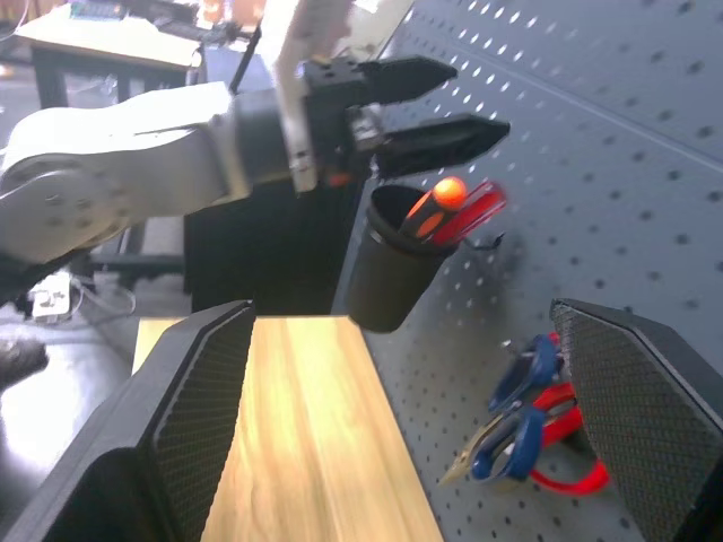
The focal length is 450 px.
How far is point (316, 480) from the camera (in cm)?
44.3
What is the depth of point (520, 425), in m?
0.246
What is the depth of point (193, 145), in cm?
23.0
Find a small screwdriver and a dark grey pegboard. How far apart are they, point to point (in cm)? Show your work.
Small screwdriver: pixel (441, 203), depth: about 29.7 cm
Dark grey pegboard: pixel (608, 166), depth: about 27.7 cm
Offset in the image plane: about 10.4 cm
Depth offset = 29.7 - 27.7 = 2.0 cm
Total distance = sqrt(offset in the image plane^2 + depth offset^2) = sqrt(10.4^2 + 2.0^2) = 10.6 cm
